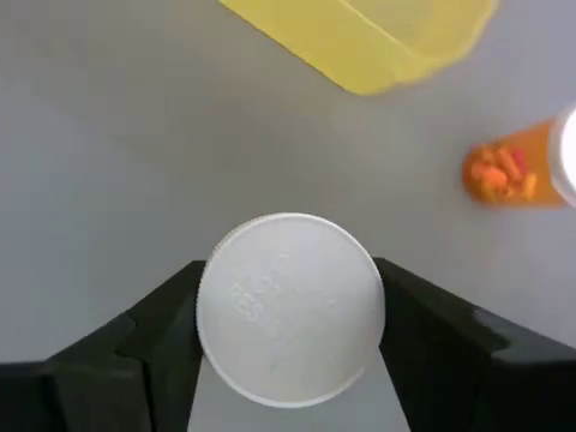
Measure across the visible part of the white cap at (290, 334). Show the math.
Real size: about 4.6 cm
Endpoints: (290, 213), (290, 408)
Size in pixels = 408 - 213 = 195 px
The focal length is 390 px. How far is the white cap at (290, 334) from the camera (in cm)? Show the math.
Depth = focal length * real size / size in pixels = 390 * 4.6 / 195 = 9.2 cm
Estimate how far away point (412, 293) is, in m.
0.084
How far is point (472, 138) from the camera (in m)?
0.222
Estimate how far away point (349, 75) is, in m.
0.197
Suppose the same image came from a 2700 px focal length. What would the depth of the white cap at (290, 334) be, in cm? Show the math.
Depth = focal length * real size / size in pixels = 2700 * 4.6 / 195 = 63.7 cm
